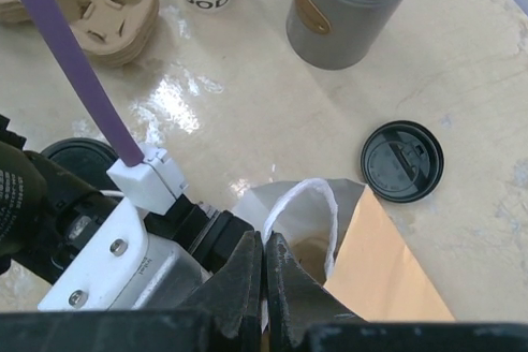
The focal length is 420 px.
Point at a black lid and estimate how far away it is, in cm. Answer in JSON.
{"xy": [402, 159], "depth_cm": 48.1}
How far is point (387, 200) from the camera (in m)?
0.473
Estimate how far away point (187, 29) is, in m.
0.486
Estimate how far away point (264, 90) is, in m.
0.486
